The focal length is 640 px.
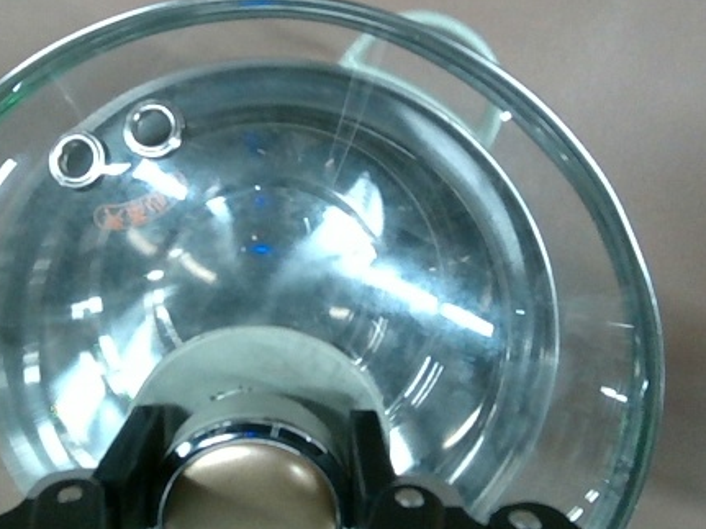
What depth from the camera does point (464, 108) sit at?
11.16 inches

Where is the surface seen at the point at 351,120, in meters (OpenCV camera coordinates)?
(-0.001, -0.049, 0.215)

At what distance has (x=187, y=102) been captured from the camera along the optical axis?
0.665 feet

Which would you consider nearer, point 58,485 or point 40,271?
point 58,485

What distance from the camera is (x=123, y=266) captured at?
8.87 inches

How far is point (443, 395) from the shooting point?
0.245m

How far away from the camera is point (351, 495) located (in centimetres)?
14.1

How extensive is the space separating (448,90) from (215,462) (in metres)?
0.209

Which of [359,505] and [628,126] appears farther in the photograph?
[628,126]

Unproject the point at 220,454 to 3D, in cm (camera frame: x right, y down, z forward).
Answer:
(-2.8, 4.0, 13.4)

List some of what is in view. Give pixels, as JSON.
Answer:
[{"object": "domed glass lid", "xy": [257, 300]}]

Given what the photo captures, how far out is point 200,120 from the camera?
208mm

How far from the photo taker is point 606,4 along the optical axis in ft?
1.256

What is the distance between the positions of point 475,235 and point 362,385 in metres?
0.084

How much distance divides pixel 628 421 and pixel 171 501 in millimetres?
153

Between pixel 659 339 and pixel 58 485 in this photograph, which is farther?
pixel 659 339

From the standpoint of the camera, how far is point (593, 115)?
397 mm

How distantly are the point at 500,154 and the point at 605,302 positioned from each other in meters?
0.082
